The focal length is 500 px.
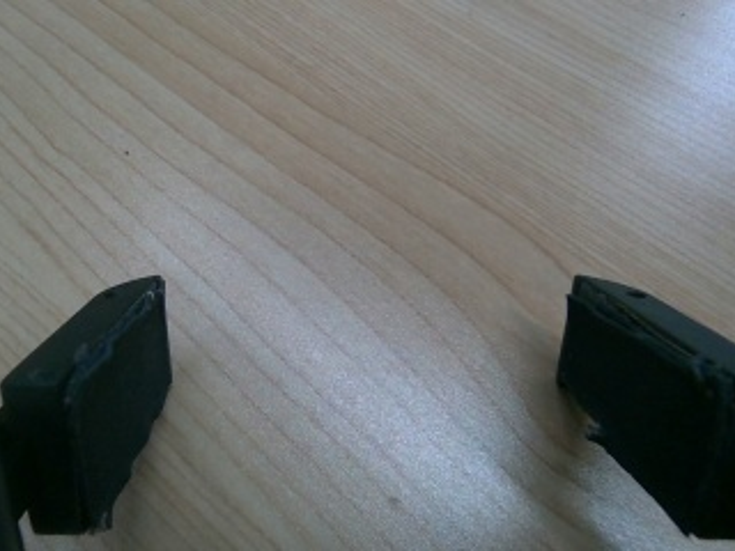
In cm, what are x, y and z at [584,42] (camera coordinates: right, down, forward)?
(6.6, -7.2, 15.9)

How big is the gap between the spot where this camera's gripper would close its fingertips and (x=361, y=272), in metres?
0.008

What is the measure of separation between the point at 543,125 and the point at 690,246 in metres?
0.047

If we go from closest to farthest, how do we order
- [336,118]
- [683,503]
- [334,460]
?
1. [683,503]
2. [334,460]
3. [336,118]

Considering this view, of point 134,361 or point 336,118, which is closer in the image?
point 134,361

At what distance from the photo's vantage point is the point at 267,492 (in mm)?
92

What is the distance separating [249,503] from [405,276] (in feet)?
0.189

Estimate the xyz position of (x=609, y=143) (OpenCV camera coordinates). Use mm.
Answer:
(64, -35, 139)

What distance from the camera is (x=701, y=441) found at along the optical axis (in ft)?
0.207

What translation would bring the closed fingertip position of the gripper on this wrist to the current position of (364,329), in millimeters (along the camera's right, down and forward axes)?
(1, 5, -4)

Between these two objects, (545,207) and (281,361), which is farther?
(545,207)

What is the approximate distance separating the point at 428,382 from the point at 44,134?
12.0cm

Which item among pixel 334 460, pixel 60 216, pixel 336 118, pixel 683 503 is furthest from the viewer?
pixel 336 118

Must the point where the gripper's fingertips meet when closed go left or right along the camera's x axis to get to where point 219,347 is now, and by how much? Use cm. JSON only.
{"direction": "left", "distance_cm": 3.0}

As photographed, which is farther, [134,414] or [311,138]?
[311,138]

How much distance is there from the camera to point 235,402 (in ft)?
0.324

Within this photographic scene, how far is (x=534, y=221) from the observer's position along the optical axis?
12.5 cm

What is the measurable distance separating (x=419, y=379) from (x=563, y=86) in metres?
0.099

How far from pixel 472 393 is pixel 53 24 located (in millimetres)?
167

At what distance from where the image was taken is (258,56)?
0.148m

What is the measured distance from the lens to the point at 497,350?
0.356ft

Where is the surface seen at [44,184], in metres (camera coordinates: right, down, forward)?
(-0.083, -0.023, 0.121)

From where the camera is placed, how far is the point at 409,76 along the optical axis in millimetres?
147

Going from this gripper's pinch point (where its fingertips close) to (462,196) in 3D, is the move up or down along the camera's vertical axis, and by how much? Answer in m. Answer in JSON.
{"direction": "up", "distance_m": 0.026}

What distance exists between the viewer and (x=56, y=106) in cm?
13.4

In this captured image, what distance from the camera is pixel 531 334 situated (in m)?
0.111
